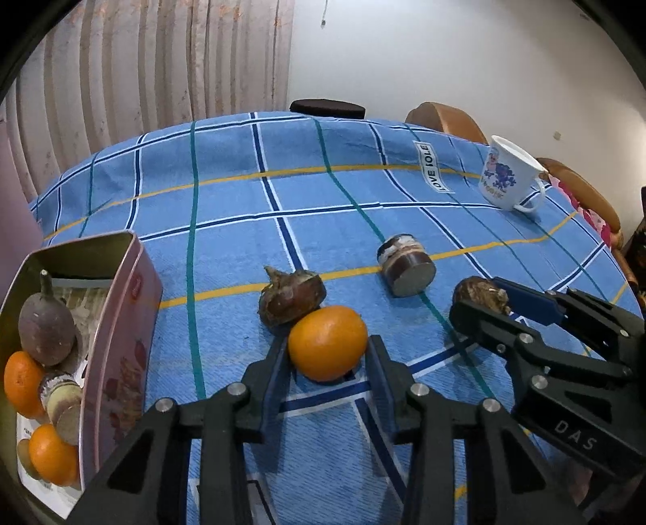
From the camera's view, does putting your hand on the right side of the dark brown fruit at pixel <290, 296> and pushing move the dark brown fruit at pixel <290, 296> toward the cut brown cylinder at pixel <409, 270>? no
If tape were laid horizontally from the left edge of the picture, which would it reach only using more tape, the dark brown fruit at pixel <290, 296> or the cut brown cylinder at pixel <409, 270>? the cut brown cylinder
